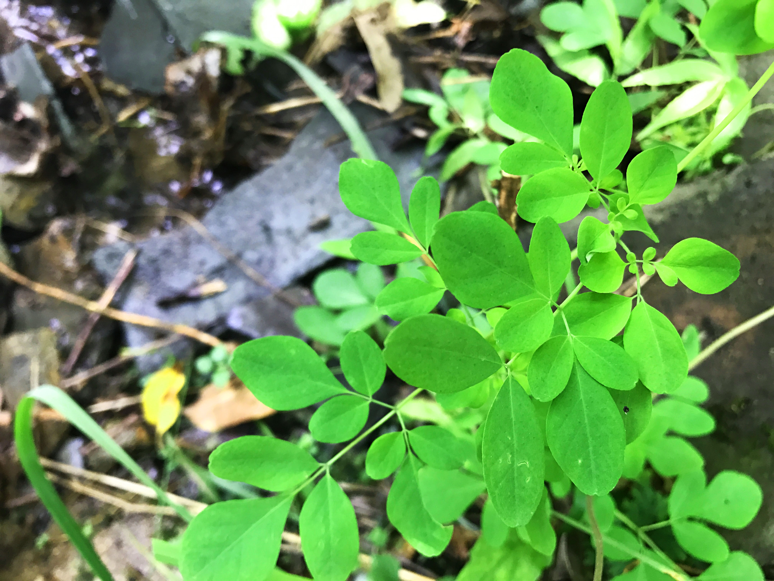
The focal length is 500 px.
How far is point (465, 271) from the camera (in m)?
0.06
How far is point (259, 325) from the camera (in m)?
0.14
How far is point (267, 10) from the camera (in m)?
0.16
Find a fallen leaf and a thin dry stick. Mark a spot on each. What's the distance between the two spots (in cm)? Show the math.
Fallen leaf: at (381, 58), depth ~ 14.5 cm
Thin dry stick: at (231, 255), depth ~ 15.5 cm
Offset in the image plane ~ 7.2 cm
Depth offset = 15.5 - 14.5 = 1.0 cm
Total distance = sqrt(offset in the image plane**2 + depth offset**2) = sqrt(7.2**2 + 1.0**2) = 7.3 cm
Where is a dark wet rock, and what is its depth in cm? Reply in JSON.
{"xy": [255, 235], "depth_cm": 15.4}
